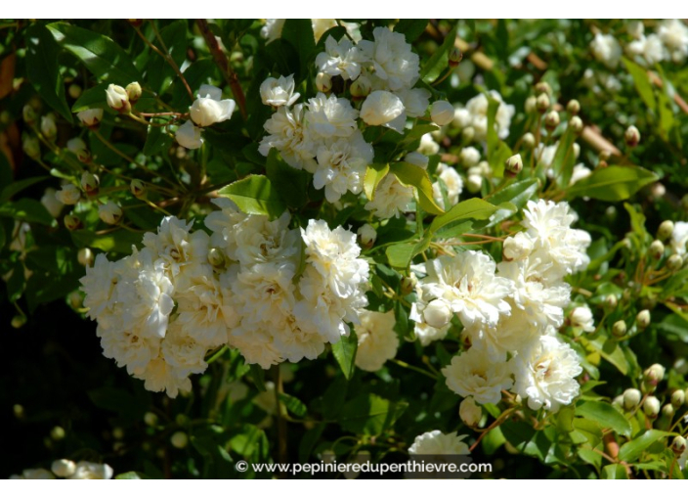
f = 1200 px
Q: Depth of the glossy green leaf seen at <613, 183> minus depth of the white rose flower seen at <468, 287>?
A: ~8.9 centimetres
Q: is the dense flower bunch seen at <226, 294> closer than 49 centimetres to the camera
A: yes
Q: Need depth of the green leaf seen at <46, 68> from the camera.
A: ~42.6 centimetres
